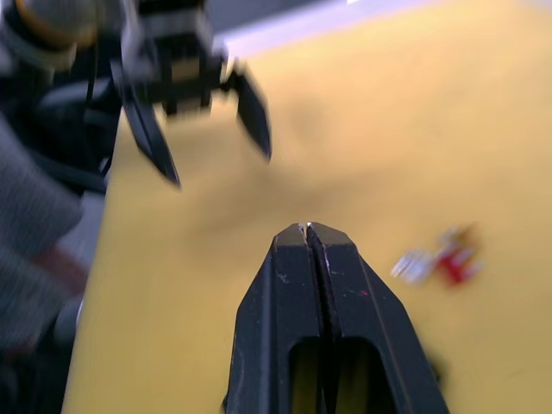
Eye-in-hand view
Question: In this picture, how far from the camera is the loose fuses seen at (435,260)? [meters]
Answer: It's roughly 0.20 meters from the lens.

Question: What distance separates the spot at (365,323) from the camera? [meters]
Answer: Around 0.06 meters.

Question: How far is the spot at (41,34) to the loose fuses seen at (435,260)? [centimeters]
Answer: Looks like 35 centimeters.

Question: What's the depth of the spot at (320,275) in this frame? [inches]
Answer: That's 3 inches.

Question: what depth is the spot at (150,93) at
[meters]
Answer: 0.22 meters, roughly.

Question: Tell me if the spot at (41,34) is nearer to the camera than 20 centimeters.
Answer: no

